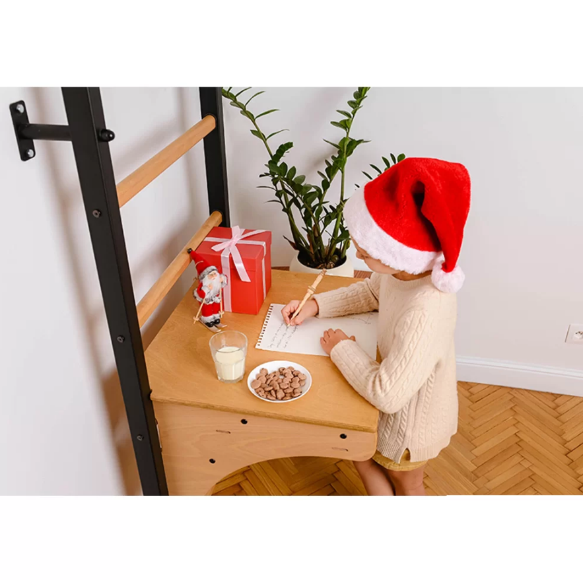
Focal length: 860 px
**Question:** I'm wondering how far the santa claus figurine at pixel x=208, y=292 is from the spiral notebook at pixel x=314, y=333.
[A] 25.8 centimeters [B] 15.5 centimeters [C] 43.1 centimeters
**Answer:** [A]

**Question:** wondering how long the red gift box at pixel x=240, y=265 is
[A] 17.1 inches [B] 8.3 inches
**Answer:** [B]

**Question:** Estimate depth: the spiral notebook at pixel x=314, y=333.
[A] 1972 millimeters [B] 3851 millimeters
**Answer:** [A]

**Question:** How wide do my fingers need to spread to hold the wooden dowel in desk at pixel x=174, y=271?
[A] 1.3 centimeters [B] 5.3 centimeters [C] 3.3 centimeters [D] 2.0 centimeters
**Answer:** [C]

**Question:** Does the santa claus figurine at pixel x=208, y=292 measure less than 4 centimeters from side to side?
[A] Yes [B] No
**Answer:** [B]

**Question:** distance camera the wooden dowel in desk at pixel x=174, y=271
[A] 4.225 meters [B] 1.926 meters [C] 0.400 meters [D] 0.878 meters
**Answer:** [B]

